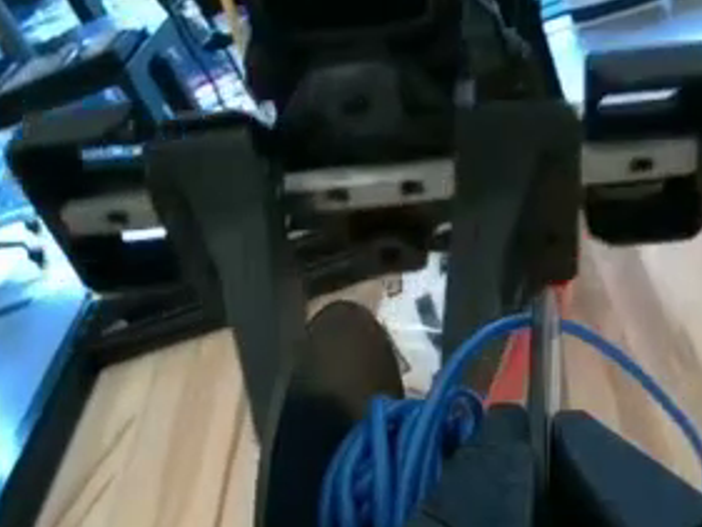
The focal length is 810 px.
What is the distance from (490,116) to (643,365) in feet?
0.973

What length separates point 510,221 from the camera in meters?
0.184

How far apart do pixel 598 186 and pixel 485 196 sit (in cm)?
5.5

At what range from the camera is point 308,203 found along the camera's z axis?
223 mm

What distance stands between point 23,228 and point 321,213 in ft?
11.096

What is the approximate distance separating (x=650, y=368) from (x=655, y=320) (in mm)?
40

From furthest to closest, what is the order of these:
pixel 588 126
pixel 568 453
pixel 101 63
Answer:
pixel 101 63
pixel 588 126
pixel 568 453

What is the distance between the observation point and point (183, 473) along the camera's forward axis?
531mm

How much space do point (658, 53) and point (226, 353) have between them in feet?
1.582

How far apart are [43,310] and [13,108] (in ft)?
4.158

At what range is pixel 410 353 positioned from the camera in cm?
43.0

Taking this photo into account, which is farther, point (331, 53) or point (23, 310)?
point (23, 310)

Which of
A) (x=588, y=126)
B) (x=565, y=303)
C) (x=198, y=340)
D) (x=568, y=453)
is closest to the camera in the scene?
(x=568, y=453)

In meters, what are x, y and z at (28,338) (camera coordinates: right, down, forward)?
(-1.055, 0.254, 2.804)

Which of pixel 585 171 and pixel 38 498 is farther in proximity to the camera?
pixel 38 498

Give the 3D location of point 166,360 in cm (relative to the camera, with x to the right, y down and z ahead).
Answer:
(-14.3, 7.8, 65.4)

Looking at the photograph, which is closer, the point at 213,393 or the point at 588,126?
the point at 588,126

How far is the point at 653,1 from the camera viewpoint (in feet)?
9.298

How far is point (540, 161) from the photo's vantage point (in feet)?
0.623

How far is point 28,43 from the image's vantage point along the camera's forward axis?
2.036m

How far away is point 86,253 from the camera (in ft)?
0.797

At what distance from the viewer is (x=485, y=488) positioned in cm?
7.8

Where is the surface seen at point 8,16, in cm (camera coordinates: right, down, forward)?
(-77.5, -56.3, 199.2)
